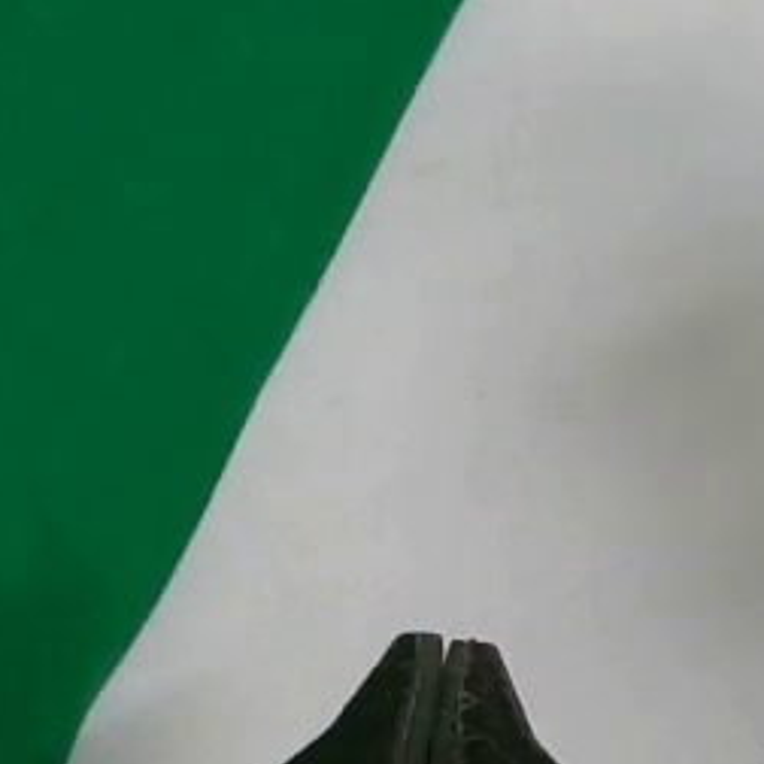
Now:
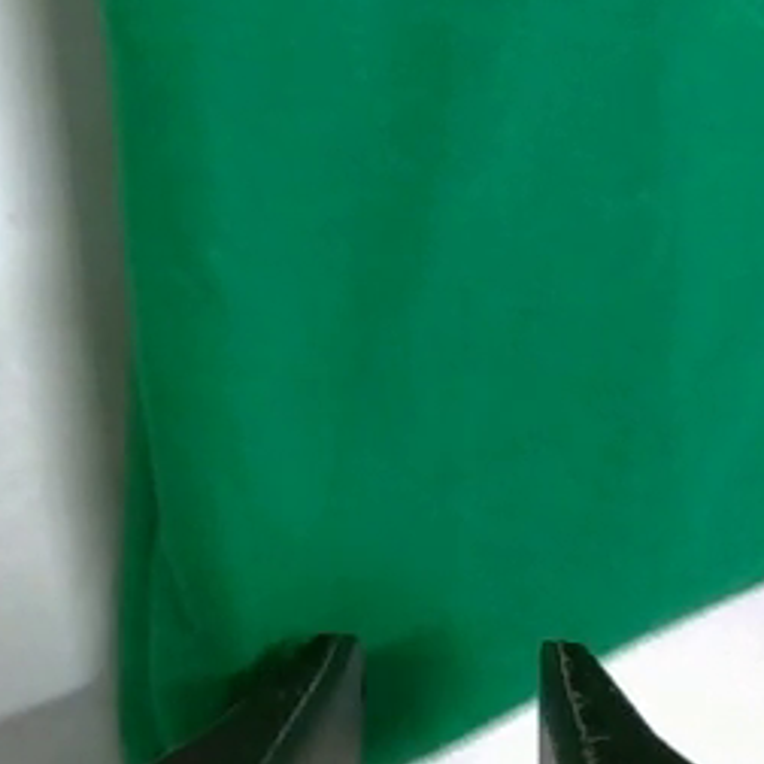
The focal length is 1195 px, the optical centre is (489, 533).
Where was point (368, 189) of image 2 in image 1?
[274, 297]
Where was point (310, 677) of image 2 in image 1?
on the gripper
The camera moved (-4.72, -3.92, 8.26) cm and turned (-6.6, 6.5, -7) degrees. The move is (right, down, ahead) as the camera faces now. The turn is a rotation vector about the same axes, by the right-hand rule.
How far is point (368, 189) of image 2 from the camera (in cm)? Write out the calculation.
Same point in image 1: (274, 297)
Lens distortion: small
Without the rotation = (274, 297) rotated by (6.6, -6.5, 7) degrees = (163, 107)
Disparity in x = 163 − 368 = -205 px
Pixels from centre = 163 − 489 = -326 px
Depth = (focal length × move right − pixels from centre × move ahead) ÷ disparity = (1195 × (-4.72) − (-326) × 8.26) ÷ (-205) = (-5640.4 − (-2692.76)) ÷ (-205) = -2947.64 ÷ (-205) = 14.4 cm
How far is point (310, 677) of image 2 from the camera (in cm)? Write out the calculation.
Same point in image 1: it moves with the camera, so can't triangulate
Estimated depth ≈ 12.6 cm
